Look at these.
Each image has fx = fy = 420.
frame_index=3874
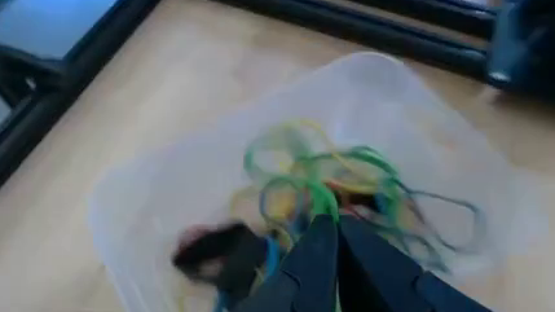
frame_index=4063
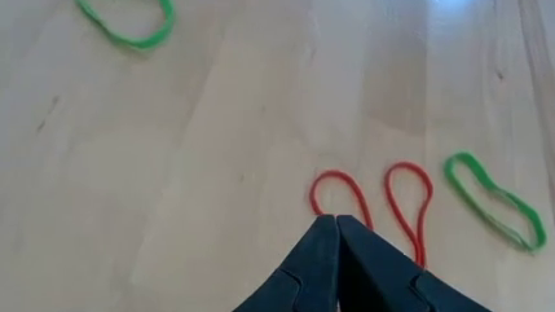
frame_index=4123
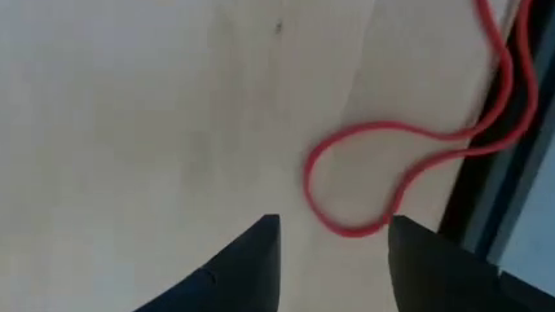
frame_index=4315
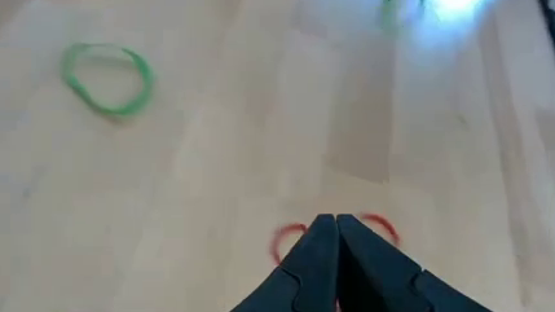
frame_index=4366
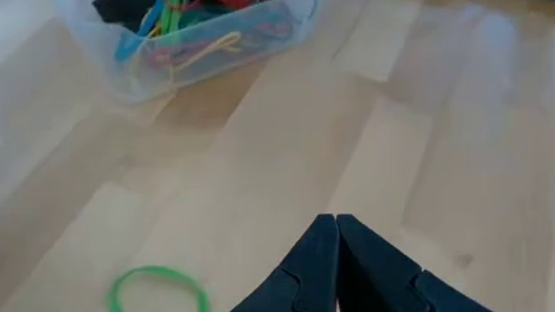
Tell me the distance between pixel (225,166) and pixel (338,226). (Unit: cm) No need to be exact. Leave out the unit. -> 20
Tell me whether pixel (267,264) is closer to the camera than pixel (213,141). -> yes
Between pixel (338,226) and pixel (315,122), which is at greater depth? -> pixel (315,122)
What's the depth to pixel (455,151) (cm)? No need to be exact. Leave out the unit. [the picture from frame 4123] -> 14
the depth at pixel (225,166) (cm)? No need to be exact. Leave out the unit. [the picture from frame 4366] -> 29
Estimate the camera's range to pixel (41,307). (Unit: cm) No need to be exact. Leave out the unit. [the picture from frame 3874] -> 25
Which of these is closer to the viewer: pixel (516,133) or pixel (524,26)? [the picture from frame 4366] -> pixel (516,133)
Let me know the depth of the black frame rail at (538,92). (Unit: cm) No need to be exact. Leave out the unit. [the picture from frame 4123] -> 14
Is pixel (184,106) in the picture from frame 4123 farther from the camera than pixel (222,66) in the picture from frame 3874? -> no
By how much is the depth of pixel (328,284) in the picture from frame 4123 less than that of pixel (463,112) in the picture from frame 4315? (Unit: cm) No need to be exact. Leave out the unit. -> 19
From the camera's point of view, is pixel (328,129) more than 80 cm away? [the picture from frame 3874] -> no
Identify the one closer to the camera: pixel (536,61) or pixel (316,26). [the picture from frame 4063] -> pixel (316,26)
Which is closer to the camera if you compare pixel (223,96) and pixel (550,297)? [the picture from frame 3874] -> pixel (550,297)
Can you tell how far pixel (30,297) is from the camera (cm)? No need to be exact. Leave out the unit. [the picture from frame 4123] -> 15
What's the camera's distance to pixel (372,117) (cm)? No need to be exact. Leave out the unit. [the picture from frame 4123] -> 14
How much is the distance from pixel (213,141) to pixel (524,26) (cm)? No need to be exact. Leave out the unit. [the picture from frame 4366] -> 31
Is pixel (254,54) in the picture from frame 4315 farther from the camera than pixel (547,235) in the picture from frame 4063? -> yes
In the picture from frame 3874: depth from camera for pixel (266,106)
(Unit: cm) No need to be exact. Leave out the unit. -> 33
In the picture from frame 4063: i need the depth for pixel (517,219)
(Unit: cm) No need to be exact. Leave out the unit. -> 25
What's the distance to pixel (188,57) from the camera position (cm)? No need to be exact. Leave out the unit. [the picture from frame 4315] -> 31
